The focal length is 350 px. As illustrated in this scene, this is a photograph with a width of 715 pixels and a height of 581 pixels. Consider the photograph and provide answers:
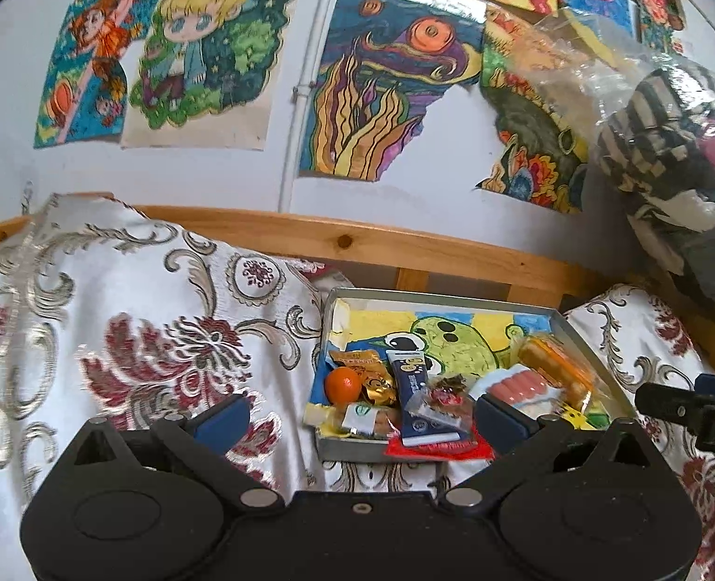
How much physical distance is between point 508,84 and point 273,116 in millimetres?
393

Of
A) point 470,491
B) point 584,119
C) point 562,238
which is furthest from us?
point 562,238

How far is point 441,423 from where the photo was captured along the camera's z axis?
25.1 centimetres

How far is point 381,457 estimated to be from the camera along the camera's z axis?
269 millimetres

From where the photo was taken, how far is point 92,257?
23.3cm

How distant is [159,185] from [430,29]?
0.51 m

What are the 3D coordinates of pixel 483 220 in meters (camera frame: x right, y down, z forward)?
(0.213, -0.121, 0.559)

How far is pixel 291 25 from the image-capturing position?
430mm

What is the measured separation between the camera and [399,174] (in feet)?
1.72

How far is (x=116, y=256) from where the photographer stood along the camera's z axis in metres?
0.25

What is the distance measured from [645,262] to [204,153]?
2.857 feet

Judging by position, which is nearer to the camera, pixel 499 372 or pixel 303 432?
pixel 303 432

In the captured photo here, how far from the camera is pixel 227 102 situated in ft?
1.50

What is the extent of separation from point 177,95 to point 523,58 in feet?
1.94

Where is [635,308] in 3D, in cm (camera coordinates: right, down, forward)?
(43.5, 2.0, 42.0)

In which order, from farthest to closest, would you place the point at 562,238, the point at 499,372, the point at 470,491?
the point at 562,238 > the point at 499,372 > the point at 470,491

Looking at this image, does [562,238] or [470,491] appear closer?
[470,491]

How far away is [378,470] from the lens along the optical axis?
0.935 ft

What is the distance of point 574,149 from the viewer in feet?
1.75

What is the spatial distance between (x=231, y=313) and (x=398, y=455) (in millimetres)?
192

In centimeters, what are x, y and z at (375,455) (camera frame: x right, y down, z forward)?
(1.5, 13.7, 26.8)

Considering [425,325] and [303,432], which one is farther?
[425,325]

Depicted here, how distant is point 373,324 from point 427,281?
113 millimetres
